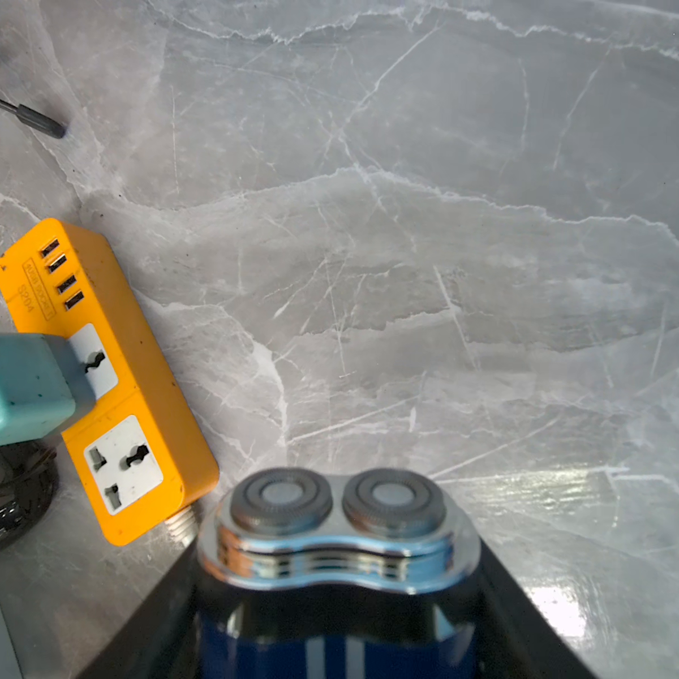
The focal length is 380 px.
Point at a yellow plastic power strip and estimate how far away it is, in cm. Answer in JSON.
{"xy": [140, 451], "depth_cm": 18.5}
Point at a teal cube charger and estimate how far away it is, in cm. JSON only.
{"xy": [19, 392], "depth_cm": 15.4}
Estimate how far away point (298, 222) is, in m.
0.207
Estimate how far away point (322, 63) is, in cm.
21.0
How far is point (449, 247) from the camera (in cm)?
19.0
